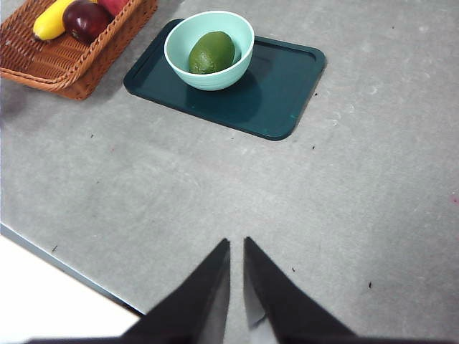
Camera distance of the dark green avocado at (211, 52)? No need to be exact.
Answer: 41 cm
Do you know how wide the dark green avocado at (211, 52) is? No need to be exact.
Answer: 6 cm
